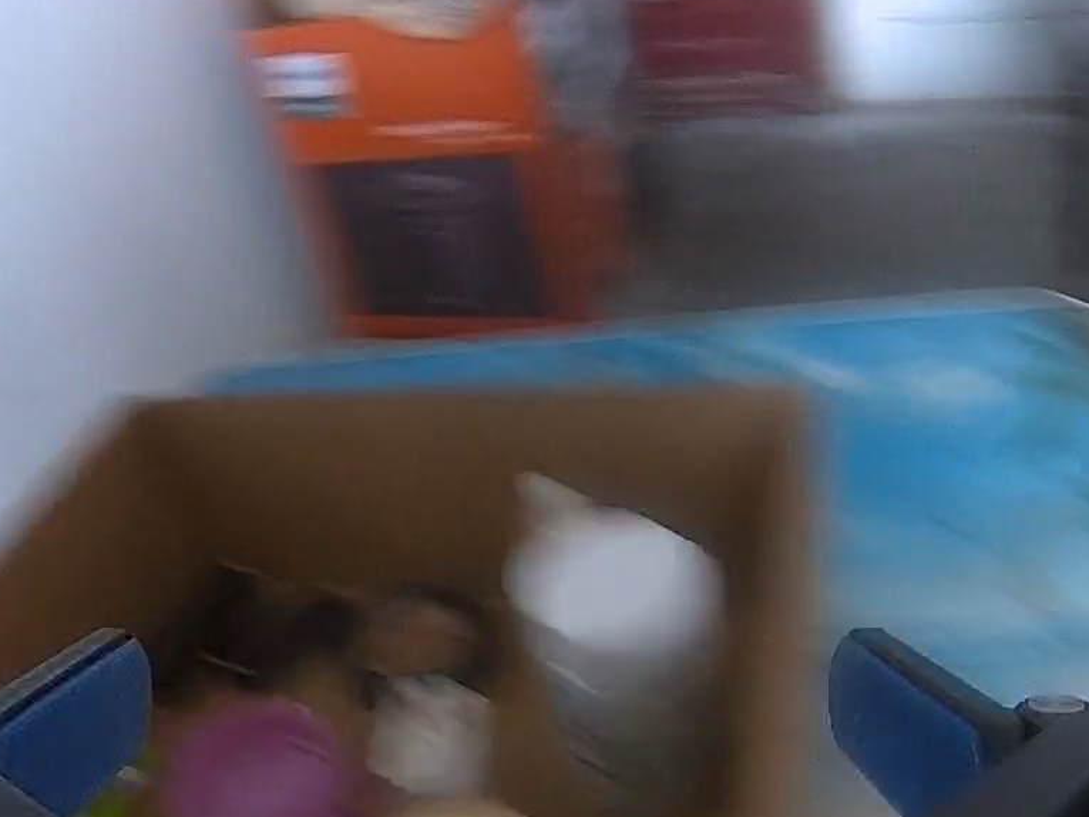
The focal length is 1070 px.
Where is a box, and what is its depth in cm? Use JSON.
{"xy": [457, 170], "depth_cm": 141.2}
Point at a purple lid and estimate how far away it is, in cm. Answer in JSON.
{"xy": [259, 786], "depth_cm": 40.6}
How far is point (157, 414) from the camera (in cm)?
47.7
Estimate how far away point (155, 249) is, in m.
1.36
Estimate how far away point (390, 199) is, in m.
1.49
